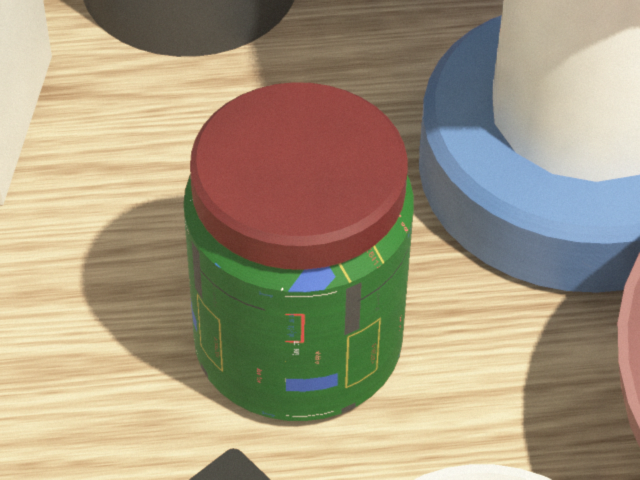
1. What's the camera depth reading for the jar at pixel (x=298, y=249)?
49.8 centimetres
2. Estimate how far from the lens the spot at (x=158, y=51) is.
67.4 centimetres
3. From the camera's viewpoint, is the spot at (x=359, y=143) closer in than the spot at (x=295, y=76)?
yes
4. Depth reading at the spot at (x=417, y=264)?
61.2 centimetres
